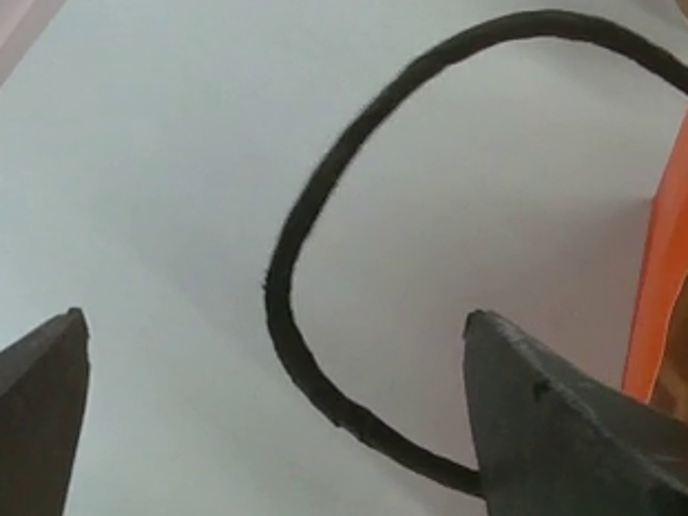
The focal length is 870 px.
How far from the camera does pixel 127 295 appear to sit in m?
0.490

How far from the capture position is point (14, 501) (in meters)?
0.105

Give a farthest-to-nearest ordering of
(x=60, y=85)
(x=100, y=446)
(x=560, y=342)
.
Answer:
(x=60, y=85) → (x=100, y=446) → (x=560, y=342)

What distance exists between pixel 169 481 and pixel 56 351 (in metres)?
0.358

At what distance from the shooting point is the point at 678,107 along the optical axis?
1.438 ft

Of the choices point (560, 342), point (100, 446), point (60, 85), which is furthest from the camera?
point (60, 85)

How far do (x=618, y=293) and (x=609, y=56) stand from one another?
0.404 feet

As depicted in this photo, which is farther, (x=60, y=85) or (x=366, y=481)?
(x=60, y=85)

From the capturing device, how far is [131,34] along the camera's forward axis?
527 mm

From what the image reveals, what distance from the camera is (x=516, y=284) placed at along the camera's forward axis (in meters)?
0.441

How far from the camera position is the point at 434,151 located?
464 millimetres

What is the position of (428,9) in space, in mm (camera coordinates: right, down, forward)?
(46, -138, 481)

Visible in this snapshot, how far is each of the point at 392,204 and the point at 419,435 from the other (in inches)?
4.72

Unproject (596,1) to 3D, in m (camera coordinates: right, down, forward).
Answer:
(0.132, -0.135, 0.459)

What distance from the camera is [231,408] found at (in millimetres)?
462

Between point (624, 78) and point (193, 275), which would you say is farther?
point (193, 275)

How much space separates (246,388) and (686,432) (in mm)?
380

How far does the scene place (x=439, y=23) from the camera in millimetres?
478

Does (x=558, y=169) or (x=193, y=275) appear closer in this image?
(x=558, y=169)

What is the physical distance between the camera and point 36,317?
50.2 cm

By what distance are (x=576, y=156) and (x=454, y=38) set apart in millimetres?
89

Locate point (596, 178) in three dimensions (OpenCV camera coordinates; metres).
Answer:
(0.126, -0.040, 0.441)

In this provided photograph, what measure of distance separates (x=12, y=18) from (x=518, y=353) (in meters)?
0.522
